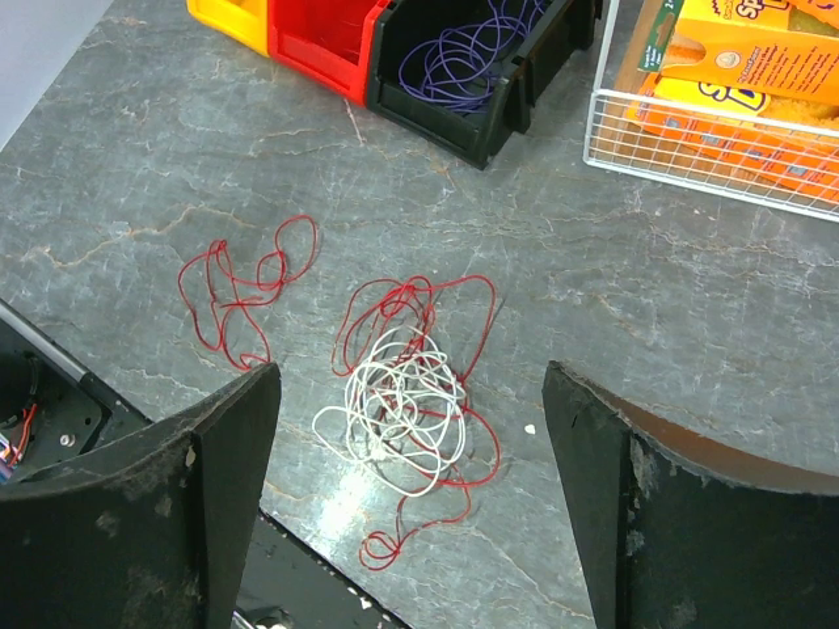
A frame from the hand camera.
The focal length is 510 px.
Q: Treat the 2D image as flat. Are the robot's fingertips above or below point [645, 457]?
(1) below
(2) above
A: 2
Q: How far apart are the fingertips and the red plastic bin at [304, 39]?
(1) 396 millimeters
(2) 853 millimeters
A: 1
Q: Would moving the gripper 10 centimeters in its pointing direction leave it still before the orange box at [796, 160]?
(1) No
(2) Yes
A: 2
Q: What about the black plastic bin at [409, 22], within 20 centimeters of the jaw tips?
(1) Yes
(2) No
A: 2
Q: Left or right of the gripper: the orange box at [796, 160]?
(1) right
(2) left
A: 1
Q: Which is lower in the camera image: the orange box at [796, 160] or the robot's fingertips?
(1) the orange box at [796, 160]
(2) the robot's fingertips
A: 2
